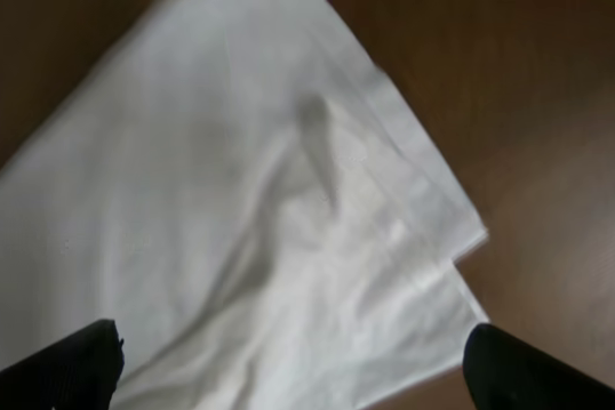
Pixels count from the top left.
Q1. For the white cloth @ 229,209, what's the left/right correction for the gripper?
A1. That's 47 mm to the left.

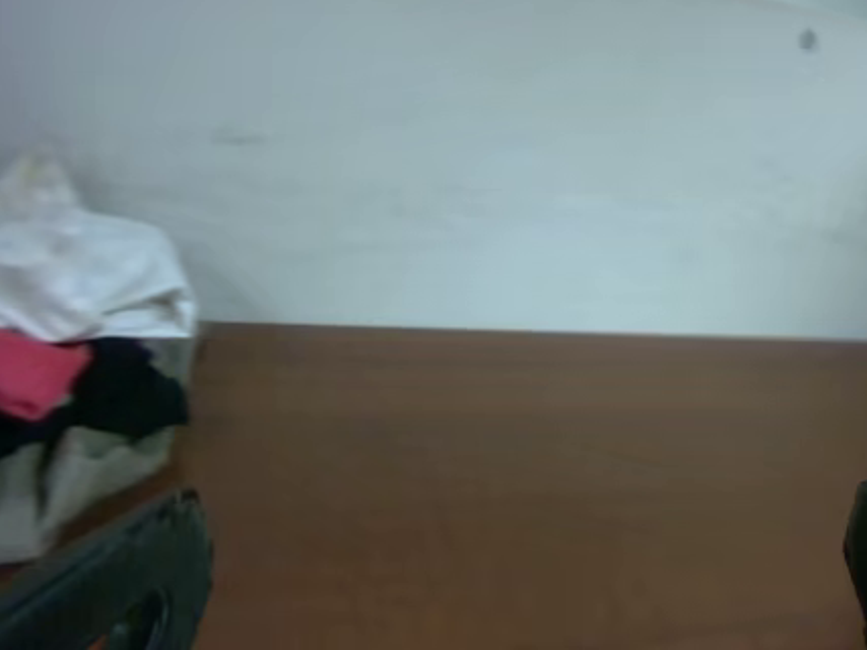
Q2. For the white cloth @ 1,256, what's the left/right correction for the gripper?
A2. That's 303 mm to the left.

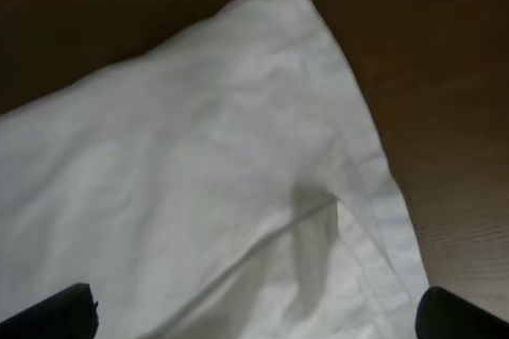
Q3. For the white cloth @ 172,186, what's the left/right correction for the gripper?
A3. That's 58 mm to the left.

